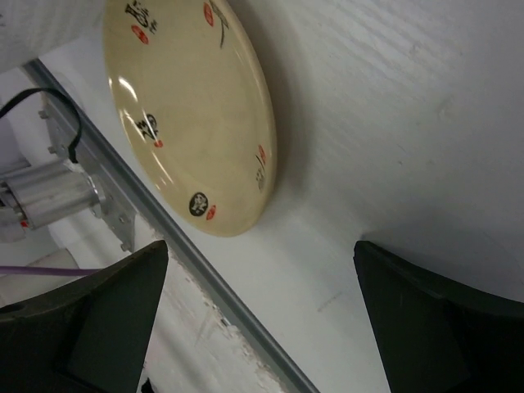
How far forward is the yellow plate at (188, 86), measured from the fingertips along where the gripper points? ~9 cm.
Estimate how far the yellow plate at (188, 86) sits to the left or right of the gripper tips. Left: 4 cm.
Straight-line distance, gripper fingertips to the metal rail at (233, 309)? ~15 cm.
